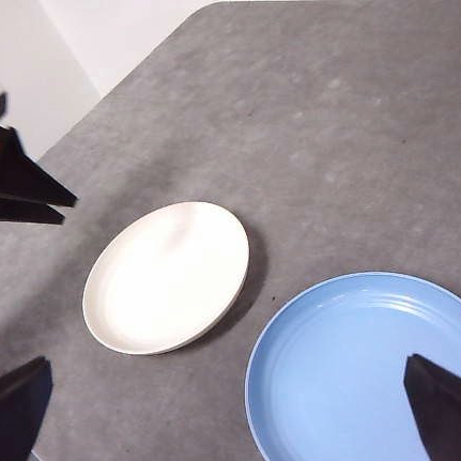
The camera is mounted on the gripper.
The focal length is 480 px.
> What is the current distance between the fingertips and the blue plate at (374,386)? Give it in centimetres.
29.8
